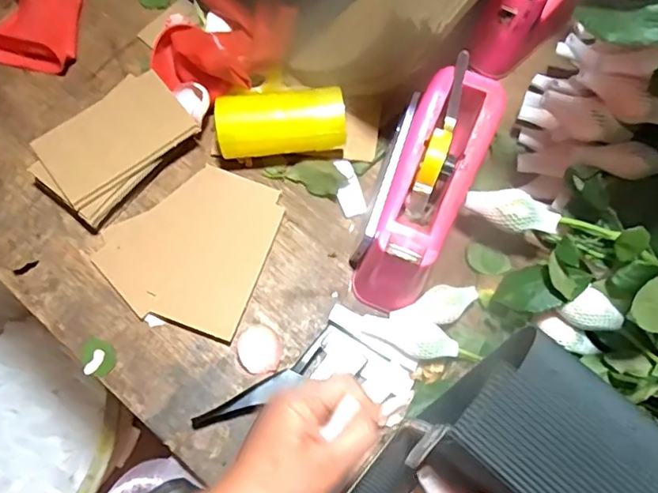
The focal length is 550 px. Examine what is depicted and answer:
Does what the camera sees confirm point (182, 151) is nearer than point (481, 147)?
No

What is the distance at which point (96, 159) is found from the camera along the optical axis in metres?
0.510

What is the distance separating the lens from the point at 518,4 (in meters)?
0.521

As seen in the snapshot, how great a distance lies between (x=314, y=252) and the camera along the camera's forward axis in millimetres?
528

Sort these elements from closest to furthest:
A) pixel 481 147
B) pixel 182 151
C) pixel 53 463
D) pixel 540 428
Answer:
1. pixel 540 428
2. pixel 481 147
3. pixel 182 151
4. pixel 53 463

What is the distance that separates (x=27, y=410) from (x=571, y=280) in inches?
43.33

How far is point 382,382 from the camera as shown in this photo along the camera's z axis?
1.587ft

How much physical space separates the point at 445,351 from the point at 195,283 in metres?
0.230

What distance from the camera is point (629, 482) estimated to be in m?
0.289

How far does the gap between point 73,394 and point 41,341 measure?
0.137m

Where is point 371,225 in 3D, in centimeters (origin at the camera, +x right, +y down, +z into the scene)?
(3.5, -1.8, 46.4)

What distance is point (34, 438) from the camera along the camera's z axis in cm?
110.6

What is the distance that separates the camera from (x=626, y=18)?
0.343 m

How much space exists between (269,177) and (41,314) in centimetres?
24.9

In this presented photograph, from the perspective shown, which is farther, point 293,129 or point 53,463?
point 53,463

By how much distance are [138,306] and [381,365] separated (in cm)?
22.6

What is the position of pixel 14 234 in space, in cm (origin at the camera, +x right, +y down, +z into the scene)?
(-30.1, -1.2, 51.6)

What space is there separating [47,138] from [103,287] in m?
0.149

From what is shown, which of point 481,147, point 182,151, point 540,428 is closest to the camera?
point 540,428

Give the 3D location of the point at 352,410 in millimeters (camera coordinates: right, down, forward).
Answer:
(15, 109, 366)

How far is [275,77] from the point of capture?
1.863ft

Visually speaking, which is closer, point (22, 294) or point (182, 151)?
point (22, 294)

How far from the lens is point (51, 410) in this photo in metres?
1.126
